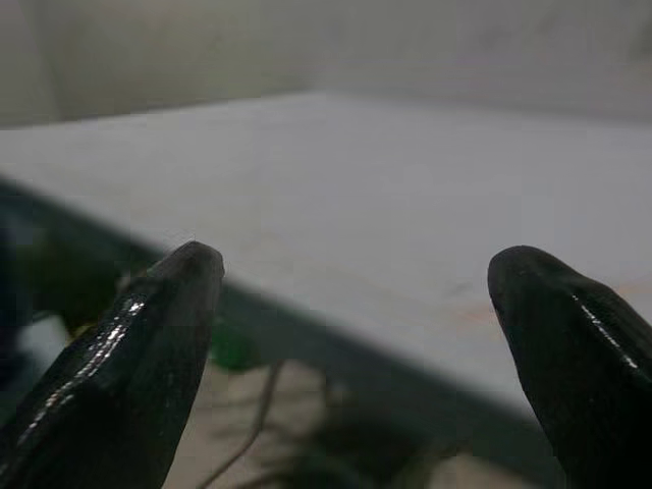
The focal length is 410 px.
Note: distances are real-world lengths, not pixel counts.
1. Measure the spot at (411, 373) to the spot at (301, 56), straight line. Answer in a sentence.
Measured point to point, the spot at (411, 373) and the spot at (301, 56) are 97.0 cm apart.
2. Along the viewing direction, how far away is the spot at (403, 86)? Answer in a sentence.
The spot at (403, 86) lies at roughly 92.4 cm from the camera.
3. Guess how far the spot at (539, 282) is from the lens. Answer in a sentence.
The depth of the spot at (539, 282) is 8.0 cm.
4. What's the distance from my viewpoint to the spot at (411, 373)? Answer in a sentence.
The spot at (411, 373) sits 20.0 cm from the camera.
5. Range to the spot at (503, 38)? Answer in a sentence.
Measured from the camera, the spot at (503, 38) is 86.5 cm away.
